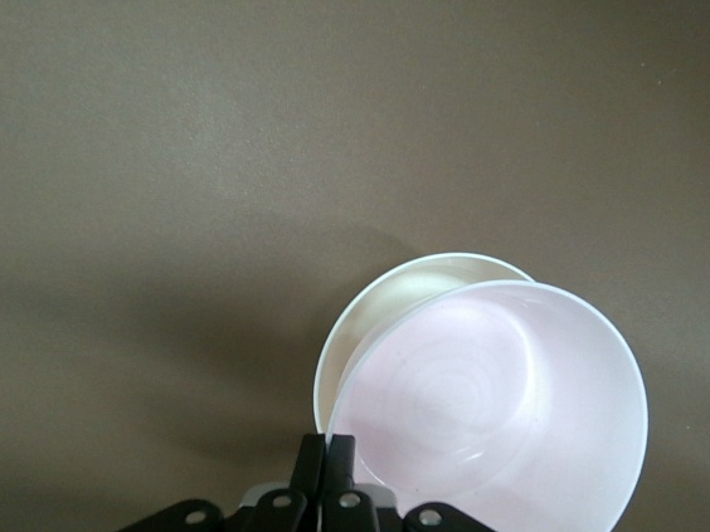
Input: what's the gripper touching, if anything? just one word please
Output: bowl
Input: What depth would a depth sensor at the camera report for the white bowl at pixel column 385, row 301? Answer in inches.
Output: About 9.5 inches
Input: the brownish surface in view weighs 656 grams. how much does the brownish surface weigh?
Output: it weighs 656 grams.
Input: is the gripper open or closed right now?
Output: it looks closed, with the fingertips together.
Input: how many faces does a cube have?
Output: six faces
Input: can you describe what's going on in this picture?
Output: two round, pale containers overlap on a plain brownish surface, one a light pinkish white and the other more cream. black gripper fingers reach in from the bottom edge and meet at the rim of the pinkish one. a soft shadow falls to the left.
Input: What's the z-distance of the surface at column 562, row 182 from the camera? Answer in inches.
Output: About 10.2 inches
